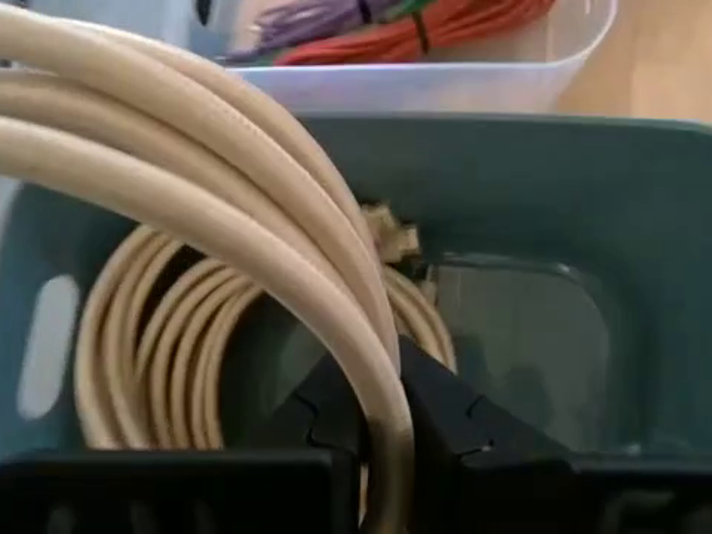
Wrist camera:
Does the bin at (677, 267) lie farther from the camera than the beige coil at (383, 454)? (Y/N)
Y

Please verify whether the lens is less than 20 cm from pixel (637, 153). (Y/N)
Y

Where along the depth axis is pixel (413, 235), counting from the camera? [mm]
about 234 mm

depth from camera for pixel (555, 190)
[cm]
about 18.8 cm

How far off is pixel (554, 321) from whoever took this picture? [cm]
about 24.7 cm

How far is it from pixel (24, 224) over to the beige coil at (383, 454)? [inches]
about 7.3 in

